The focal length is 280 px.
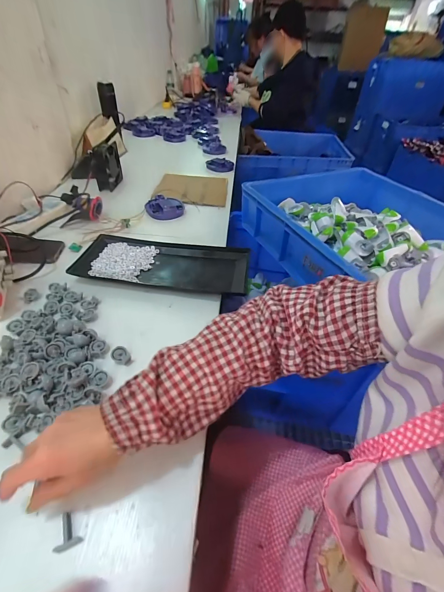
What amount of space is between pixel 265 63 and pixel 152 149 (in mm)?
1547

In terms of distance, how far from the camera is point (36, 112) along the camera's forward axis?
0.741 metres

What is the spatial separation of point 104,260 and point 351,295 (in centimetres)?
49.3

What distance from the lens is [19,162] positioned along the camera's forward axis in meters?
0.750

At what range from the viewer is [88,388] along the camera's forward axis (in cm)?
36.7

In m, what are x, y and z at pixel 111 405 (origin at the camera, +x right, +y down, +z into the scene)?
(-0.113, 0.112, 0.283)

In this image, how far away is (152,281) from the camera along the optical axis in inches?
22.24

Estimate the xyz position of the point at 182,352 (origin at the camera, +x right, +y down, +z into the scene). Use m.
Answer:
(-0.044, 0.063, 0.309)

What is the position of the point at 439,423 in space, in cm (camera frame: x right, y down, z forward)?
(15.4, 9.0, 19.7)

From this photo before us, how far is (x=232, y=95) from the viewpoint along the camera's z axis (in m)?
2.000

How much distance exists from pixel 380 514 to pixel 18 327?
1.731ft

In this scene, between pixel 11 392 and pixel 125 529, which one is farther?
pixel 11 392

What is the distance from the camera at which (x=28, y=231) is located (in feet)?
2.069

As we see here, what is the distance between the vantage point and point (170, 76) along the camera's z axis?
210.7 cm

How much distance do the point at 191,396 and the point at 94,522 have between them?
0.536 ft

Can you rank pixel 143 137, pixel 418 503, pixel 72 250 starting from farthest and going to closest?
pixel 143 137, pixel 72 250, pixel 418 503

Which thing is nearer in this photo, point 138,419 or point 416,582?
point 416,582

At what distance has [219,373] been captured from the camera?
1.004 feet

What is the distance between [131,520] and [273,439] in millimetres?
338

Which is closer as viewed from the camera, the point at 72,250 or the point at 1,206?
the point at 72,250

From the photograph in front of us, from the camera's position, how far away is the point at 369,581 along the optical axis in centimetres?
21.2

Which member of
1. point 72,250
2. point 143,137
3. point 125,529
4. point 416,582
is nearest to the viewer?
point 416,582

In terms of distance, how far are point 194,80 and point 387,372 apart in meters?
2.455
